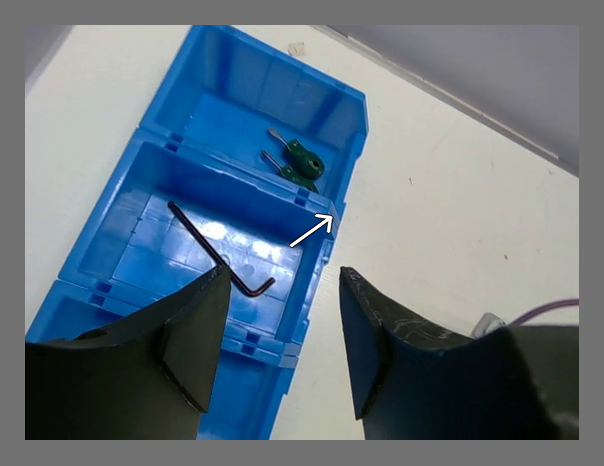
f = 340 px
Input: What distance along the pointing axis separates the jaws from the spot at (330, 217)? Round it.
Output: 17 cm
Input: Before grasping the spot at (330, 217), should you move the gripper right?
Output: yep
